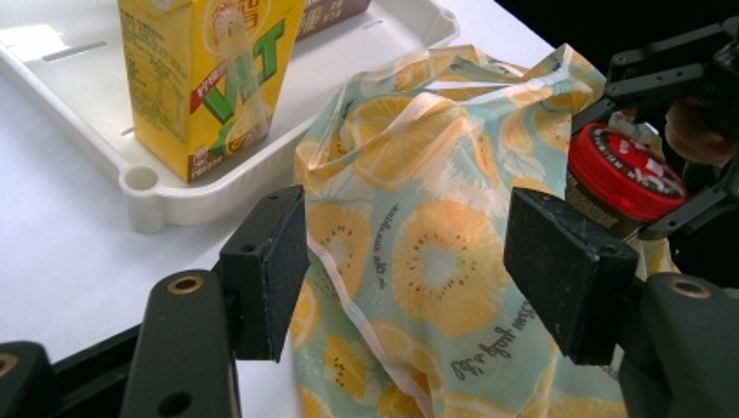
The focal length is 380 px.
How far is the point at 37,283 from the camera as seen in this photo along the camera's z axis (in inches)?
6.32

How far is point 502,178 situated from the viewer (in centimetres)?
15.8

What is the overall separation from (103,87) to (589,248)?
255mm

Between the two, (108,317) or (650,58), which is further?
(650,58)

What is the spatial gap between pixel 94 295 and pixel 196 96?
0.098m

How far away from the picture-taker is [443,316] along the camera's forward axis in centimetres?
12.2

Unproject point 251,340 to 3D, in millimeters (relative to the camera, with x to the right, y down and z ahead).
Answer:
(-23, 26, 75)

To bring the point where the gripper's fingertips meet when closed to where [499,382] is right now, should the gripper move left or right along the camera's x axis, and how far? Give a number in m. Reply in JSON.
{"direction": "right", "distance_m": 0.028}

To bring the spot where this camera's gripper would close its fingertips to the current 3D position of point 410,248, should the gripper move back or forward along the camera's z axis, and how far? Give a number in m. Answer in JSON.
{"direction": "forward", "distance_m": 0.023}

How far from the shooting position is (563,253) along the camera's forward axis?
0.074m

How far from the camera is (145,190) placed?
170 mm

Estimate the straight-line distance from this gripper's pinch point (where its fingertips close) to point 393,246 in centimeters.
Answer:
3.3

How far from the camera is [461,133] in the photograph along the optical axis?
0.136 metres

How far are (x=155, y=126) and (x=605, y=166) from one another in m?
0.237

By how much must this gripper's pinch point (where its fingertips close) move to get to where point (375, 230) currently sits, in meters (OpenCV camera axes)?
(-0.007, 0.007, 0.041)

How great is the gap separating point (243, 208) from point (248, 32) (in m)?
0.094

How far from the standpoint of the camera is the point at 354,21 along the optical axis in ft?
1.167

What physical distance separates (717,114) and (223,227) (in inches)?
11.60

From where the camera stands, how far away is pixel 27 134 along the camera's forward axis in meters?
0.190

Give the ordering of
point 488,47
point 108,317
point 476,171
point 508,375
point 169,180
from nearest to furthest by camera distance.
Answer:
point 508,375
point 476,171
point 108,317
point 169,180
point 488,47

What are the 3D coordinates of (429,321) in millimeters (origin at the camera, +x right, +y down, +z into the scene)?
(21, 38, 130)

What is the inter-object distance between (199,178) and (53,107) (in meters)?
0.069

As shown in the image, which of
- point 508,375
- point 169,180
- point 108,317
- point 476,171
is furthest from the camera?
point 169,180

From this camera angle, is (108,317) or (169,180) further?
(169,180)

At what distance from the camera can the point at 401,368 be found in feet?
0.505

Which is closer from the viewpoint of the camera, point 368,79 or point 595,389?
point 595,389

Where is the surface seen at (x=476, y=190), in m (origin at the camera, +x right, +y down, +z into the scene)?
(0.036, -0.006, 0.126)
